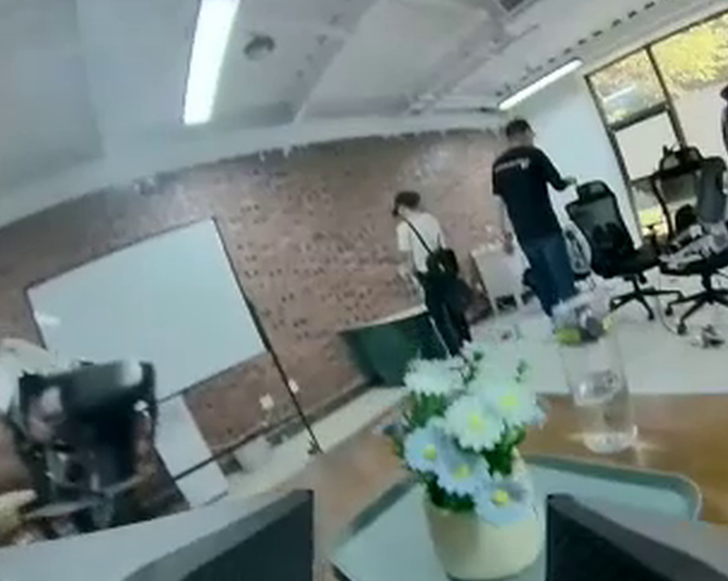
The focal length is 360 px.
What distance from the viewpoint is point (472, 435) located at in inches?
8.25

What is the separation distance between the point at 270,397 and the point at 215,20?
2.726m

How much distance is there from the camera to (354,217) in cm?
378.8

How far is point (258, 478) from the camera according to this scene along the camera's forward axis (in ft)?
8.102

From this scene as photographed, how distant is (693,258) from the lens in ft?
5.239

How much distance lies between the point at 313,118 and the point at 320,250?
1.449 m

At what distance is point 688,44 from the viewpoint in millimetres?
2936

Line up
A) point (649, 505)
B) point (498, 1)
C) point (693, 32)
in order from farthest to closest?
point (693, 32) → point (498, 1) → point (649, 505)

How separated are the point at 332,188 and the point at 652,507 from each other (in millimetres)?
3756

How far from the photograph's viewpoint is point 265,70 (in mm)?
2882

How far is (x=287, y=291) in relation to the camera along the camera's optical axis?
3350 mm

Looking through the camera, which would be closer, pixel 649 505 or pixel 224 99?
pixel 649 505

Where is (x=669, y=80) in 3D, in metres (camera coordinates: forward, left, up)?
(3.324, -3.760, 2.838)

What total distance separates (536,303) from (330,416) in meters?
2.612

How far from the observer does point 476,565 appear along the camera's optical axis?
0.769 ft

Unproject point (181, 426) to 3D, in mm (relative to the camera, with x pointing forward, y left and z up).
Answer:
(2377, 1314, -929)

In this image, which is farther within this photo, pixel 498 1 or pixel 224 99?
pixel 224 99

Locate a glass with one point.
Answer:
[601, 387]
